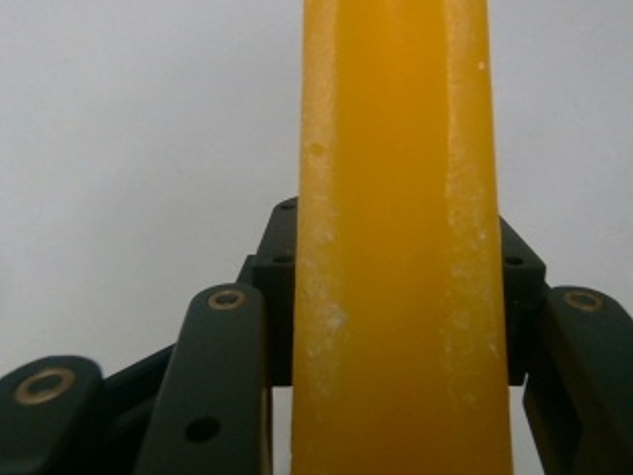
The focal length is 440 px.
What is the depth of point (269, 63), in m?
0.203
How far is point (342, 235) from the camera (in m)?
0.074
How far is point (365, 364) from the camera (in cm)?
6.9
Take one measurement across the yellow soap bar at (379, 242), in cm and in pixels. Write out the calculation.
Actual size: about 3.4 cm
Opposite edges: (300, 242), (498, 242)
Apparent size = 498 - 300 = 198 px
